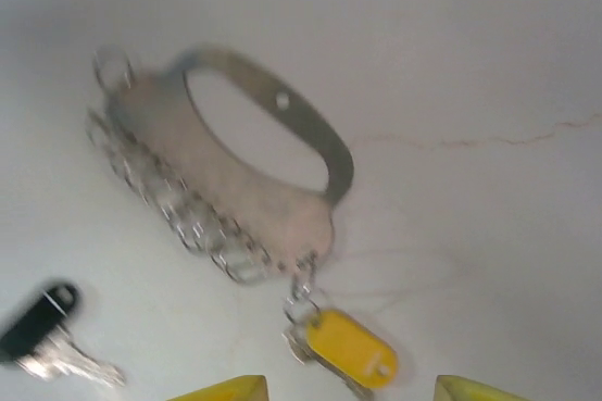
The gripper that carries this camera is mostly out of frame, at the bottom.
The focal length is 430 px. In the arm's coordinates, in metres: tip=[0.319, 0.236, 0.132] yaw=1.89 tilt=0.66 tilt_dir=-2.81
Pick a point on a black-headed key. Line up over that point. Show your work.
Black-headed key: pixel (37, 342)
Where the gripper would land: (353, 360)
Offset right in the image ≈ -0.157 m
Offset up in the image ≈ 0.007 m
Image right, in the arm's axes = (cos(yaw), sin(yaw)) = (cos(1.89), sin(1.89)) = (-0.314, 0.949)
Image up, in the arm's axes = (-sin(yaw), cos(yaw)) = (-0.949, -0.314)
Move = offset right × image right + offset up × image up = -0.157 × (-0.314, 0.949) + 0.007 × (-0.949, -0.314) = (0.043, -0.151) m
Target = tip + move = (0.319, 0.236) + (0.043, -0.151) = (0.362, 0.085) m
Length of the move = √(0.043² + (-0.151)²) = 0.157 m
Lined up before the move (within 0.02 m)? 0.157 ≥ 0.02, so no
